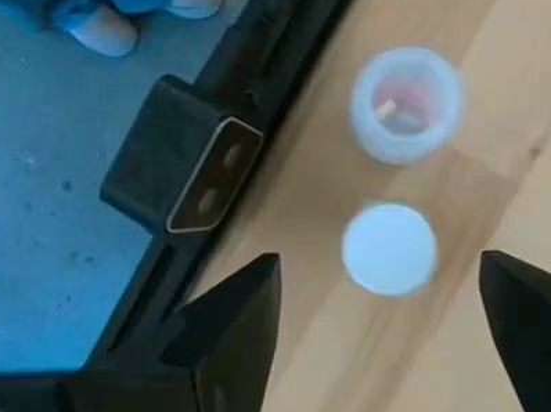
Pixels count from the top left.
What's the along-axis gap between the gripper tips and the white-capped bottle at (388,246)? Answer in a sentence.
The approach depth from the fingertips to the white-capped bottle at (388,246) is about 0.021 meters.
